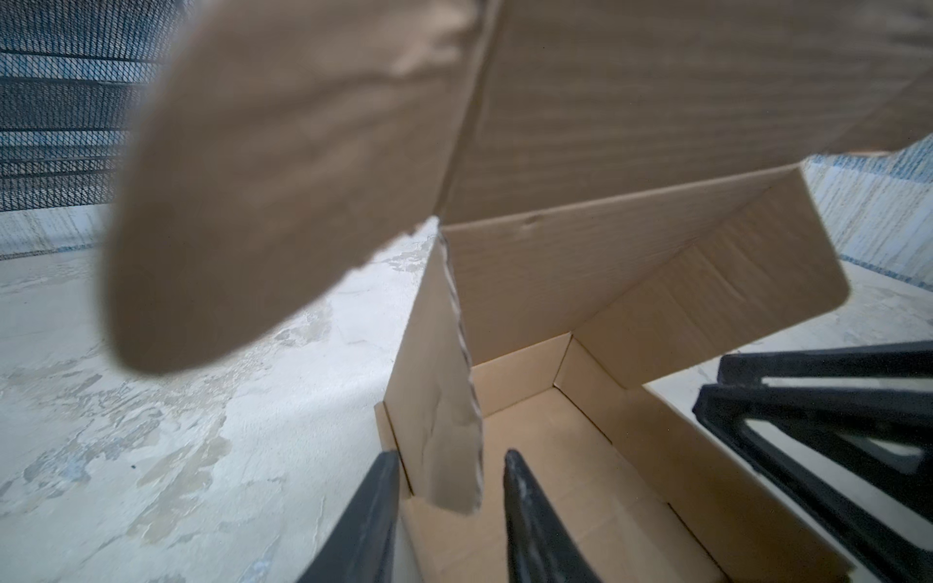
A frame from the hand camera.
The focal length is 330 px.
Determine whether the plain brown corrugated cardboard box at [665, 86] is within 0.19m of the end-effector fingertips.
Yes

